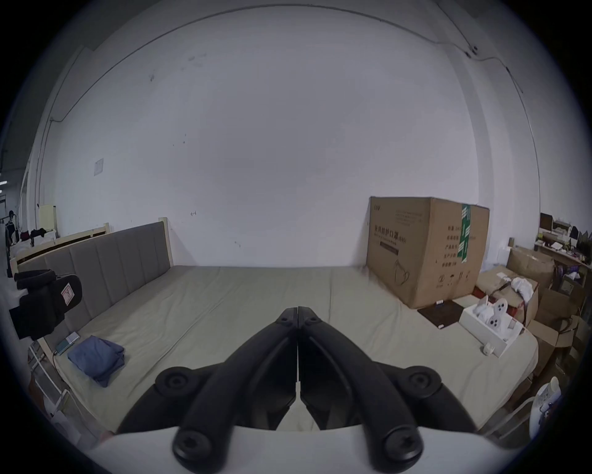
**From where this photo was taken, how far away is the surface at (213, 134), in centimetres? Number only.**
101.2

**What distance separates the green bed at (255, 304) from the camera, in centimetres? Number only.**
73.8

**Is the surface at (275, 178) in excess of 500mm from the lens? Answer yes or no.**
Yes.

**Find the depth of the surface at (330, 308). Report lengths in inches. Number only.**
27.9

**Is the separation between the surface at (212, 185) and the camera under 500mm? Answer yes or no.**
No.

